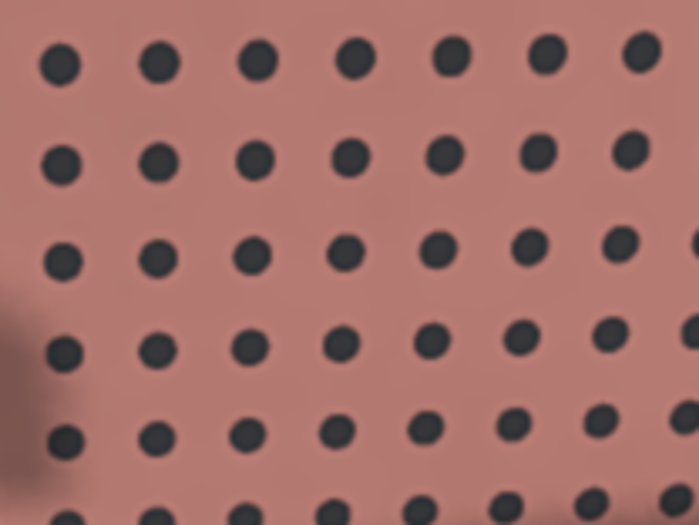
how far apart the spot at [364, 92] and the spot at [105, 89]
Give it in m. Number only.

0.03

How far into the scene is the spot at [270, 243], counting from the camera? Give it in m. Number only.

0.16

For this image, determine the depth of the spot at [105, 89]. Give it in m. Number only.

0.15

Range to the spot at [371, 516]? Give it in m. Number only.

0.17

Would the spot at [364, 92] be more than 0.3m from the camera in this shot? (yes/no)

no

